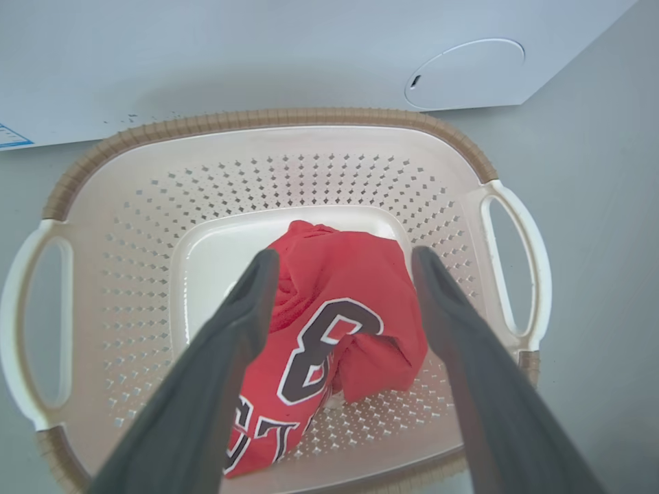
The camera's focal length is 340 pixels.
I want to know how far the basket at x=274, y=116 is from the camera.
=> The camera is separated from the basket at x=274, y=116 by 0.237 m.
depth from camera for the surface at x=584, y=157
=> From the lens, the surface at x=584, y=157 is about 0.410 m away.
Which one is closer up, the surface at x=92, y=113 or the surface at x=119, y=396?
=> Of the surface at x=92, y=113 and the surface at x=119, y=396, the shallower in depth is the surface at x=119, y=396.
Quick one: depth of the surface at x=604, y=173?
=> The z-distance from the camera to the surface at x=604, y=173 is 0.408 m.
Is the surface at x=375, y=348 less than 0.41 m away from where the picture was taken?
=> Yep.
